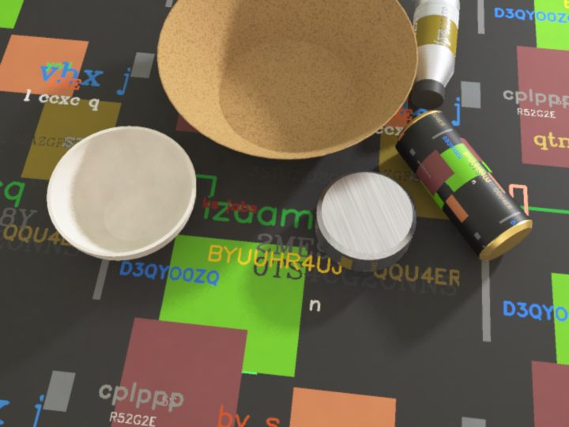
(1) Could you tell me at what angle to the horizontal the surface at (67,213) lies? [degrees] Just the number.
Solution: 58
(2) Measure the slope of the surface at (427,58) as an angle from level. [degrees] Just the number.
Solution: 27
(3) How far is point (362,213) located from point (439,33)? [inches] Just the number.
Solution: 8.1
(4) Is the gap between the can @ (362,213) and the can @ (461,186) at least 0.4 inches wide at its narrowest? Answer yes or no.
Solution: yes
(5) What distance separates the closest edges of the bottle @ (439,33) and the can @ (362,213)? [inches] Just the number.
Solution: 3.7
